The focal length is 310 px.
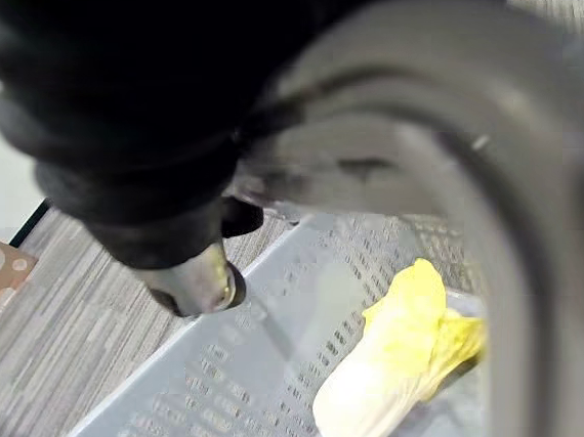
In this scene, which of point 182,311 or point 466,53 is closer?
point 466,53

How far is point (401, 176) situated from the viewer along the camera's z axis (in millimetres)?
75

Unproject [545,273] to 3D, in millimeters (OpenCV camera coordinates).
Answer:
(56, 12, 68)

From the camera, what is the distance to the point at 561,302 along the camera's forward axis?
0.212ft

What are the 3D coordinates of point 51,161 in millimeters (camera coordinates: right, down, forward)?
(-40, -10, 52)

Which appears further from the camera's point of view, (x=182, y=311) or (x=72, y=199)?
(x=182, y=311)

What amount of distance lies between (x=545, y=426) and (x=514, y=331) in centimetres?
1.9

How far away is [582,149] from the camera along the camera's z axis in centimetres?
6.4

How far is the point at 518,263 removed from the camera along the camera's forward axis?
7.2 cm

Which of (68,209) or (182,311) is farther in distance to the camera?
(182,311)

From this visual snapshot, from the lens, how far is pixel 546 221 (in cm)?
6.7

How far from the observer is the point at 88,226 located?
6.3 centimetres

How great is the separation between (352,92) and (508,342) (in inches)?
2.66

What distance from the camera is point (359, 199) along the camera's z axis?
0.078 meters

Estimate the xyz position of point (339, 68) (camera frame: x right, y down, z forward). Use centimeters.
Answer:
(0.9, -2.9, 6.1)

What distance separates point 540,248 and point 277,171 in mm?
62

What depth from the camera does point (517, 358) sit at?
70mm

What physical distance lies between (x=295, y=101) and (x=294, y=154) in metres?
0.011

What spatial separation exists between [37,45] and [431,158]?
65 mm

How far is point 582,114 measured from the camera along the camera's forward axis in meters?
0.065
